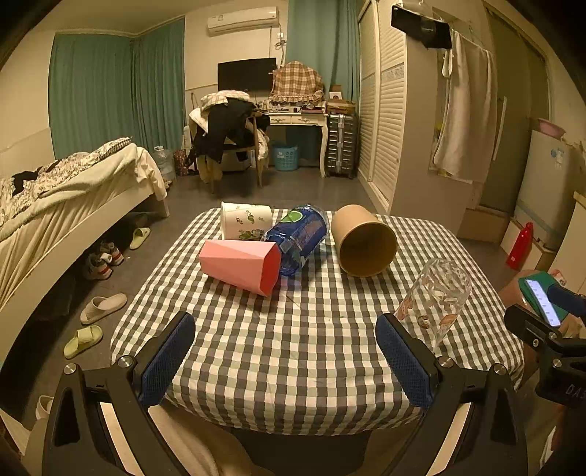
- At which pixel can you see a brown paper cup, and how far away, in centimetres? Return JSON.
- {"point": [364, 240], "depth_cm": 33}
- Along the viewing direction, how far away is the surface at [201, 386], in centimetres? Roughly is fine. Return JSON.
- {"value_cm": 18}
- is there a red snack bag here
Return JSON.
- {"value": false}
- Point to a white flowered cup, then give the depth in centimetres. Return JSON.
- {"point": [247, 222], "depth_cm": 35}
- Find a pink cup. Give the pixel, then the depth in centimetres. Return JSON.
- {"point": [242, 266], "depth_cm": 26}
